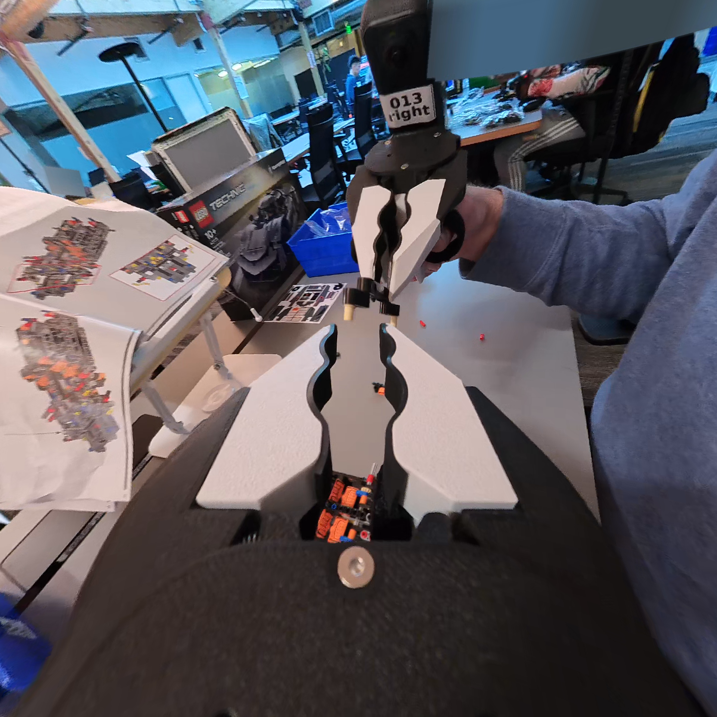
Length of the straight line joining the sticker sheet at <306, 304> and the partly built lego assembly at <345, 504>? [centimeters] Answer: Estimated: 47.8 cm.
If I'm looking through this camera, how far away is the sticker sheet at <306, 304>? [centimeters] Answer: Depth: 69.2 cm.
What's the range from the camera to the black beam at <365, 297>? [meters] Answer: 0.161 m.
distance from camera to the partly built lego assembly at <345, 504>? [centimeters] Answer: Roughly 31.9 cm.
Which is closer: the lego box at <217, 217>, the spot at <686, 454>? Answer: The spot at <686, 454>, it seems.
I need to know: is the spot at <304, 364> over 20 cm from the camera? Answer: no
